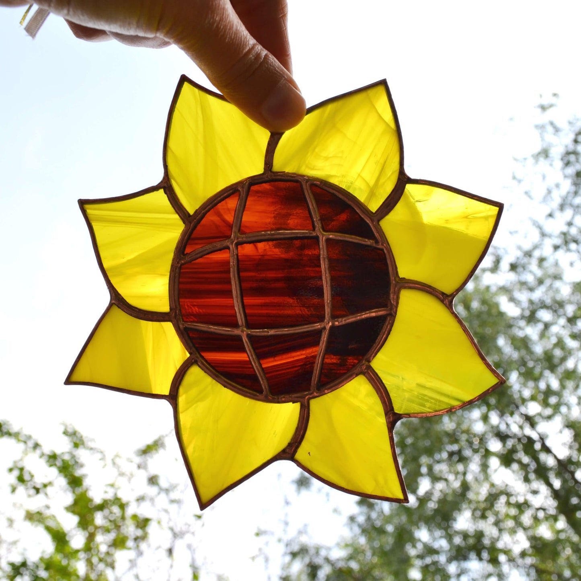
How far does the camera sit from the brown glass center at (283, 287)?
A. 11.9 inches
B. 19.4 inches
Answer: A. 11.9 inches
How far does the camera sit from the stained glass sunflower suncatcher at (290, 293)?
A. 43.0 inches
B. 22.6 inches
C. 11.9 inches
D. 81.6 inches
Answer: C. 11.9 inches
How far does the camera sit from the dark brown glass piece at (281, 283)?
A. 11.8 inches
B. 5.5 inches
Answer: A. 11.8 inches
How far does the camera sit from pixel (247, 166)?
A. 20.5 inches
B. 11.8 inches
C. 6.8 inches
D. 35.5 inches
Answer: B. 11.8 inches
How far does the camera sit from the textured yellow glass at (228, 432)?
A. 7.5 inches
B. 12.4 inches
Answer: B. 12.4 inches
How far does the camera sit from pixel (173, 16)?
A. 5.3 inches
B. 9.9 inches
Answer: B. 9.9 inches
